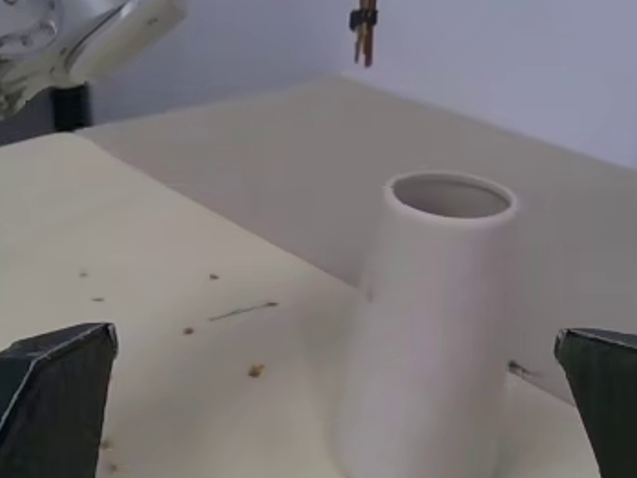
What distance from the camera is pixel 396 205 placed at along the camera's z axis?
27.9 centimetres

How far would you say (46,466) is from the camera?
72 millimetres

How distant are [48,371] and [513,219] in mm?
237

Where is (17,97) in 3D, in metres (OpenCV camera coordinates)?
(-0.118, -0.055, 0.277)

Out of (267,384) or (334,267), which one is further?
(334,267)

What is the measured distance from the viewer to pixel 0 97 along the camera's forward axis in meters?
0.269

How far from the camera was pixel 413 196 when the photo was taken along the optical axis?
305 millimetres

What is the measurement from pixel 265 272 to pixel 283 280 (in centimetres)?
1.6

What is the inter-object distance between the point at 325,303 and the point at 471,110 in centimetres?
40.9

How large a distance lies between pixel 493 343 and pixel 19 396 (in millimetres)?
259

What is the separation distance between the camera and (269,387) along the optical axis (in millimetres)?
397

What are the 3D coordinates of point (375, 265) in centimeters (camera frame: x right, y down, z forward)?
(2.2, 1.1, 29.2)

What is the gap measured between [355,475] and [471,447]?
0.176ft

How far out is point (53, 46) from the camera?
0.273m

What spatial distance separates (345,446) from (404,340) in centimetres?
6.5

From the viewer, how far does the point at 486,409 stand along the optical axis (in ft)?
1.040

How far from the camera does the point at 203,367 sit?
1.338 feet

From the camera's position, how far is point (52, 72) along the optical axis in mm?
283

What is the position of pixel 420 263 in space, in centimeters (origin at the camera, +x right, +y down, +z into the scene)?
(3.9, 1.0, 27.9)
